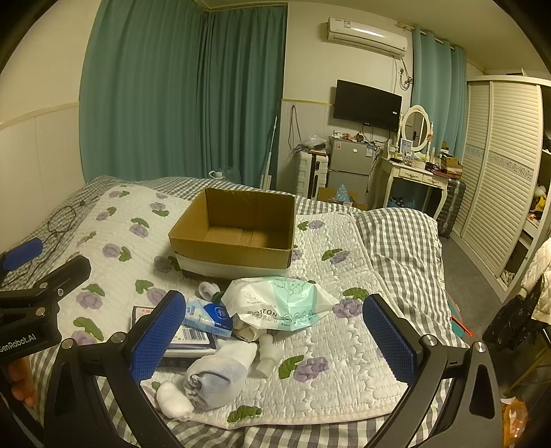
the surface at (365, 375) camera range	17.9 centimeters
est. distance the surface at (391, 262) to the surface at (203, 263)	35.7 centimeters
depth of the surface at (283, 124)	206.1 centimeters
the surface at (391, 262) camera distance	37.2 centimeters
farther of the surface at (138, 174) and the surface at (287, 126)	The surface at (287, 126)
estimated depth of the surface at (203, 263)	36.3 centimeters
measured depth of the surface at (176, 248)	34.9 centimeters
